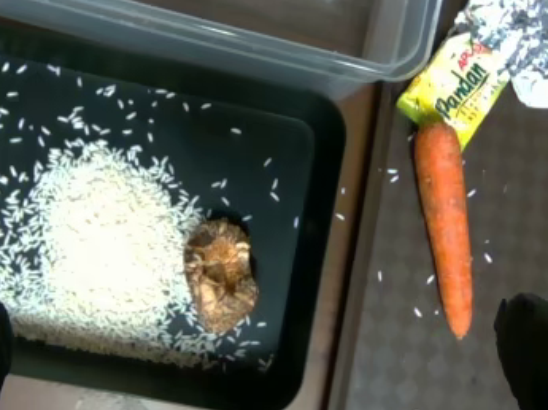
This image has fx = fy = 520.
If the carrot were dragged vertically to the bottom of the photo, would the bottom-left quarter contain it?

no

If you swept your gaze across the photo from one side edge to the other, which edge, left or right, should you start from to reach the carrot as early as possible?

right

